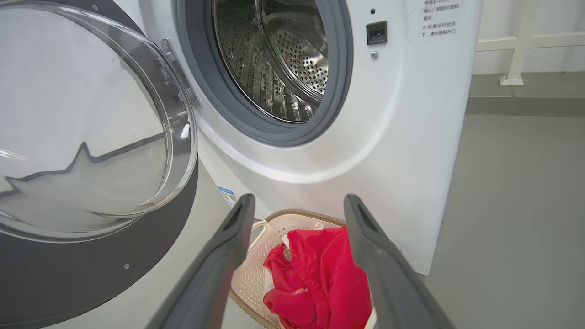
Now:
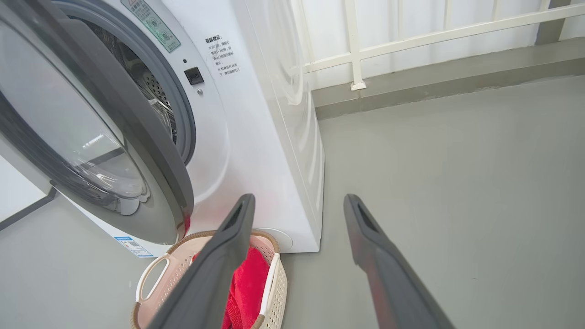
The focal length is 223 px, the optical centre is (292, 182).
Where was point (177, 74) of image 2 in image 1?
[353, 27]
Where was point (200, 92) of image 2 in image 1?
[375, 56]
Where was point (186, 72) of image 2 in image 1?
[368, 26]
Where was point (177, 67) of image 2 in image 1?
[356, 18]
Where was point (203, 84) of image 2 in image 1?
[383, 46]
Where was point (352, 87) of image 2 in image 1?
[502, 82]
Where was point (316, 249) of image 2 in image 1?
[427, 273]
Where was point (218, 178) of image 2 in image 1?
[347, 163]
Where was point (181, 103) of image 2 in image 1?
[343, 66]
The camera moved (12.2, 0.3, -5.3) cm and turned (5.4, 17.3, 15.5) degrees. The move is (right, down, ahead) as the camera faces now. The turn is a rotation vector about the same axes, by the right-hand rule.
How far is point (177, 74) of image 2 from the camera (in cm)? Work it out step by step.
In image 1: (353, 27)
Lens distortion: small
Corrected for the turn = (353, 27) rotated by (-5.4, -17.3, -15.5) degrees = (246, 56)
Shift in x = 246 - 177 = 69 px
Pixels from centre = 246 - 292 = -46 px
Depth = (focal length * move right - pixels from centre * move ahead) / shift = (223 * 12.2 - (-46) * (-5.3)) / 69 = (2720.6 - 243.8) / 69 = 2476.8 / 69 = 35.9 cm
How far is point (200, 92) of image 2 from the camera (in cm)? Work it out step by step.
In image 1: (375, 56)
Lens distortion: small
Corrected for the turn = (375, 56) rotated by (-5.4, -17.3, -15.5) degrees = (273, 79)
Shift in x = 273 - 200 = 73 px
Pixels from centre = 273 - 292 = -19 px
Depth = (focal length * move right - pixels from centre * move ahead) / shift = (223 * 12.2 - (-19) * (-5.3)) / 73 = (2720.6 - 100.7) / 73 = 2619.9 / 73 = 35.9 cm
